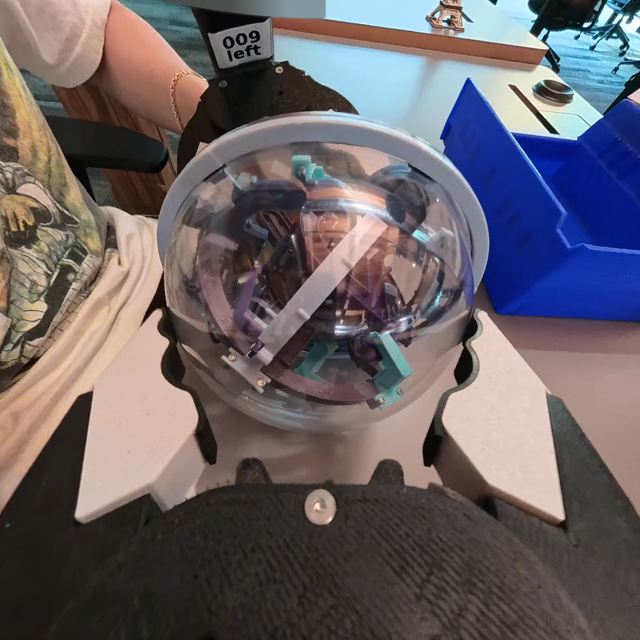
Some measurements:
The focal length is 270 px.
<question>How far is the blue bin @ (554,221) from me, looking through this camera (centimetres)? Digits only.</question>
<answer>20</answer>
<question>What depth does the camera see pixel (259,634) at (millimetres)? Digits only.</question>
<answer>37</answer>
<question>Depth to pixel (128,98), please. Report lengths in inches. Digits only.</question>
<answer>12</answer>
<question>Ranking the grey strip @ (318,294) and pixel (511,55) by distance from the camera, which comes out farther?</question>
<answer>pixel (511,55)</answer>
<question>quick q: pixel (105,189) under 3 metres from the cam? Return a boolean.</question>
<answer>true</answer>
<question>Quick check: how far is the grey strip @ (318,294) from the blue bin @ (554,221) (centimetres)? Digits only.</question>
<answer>22</answer>
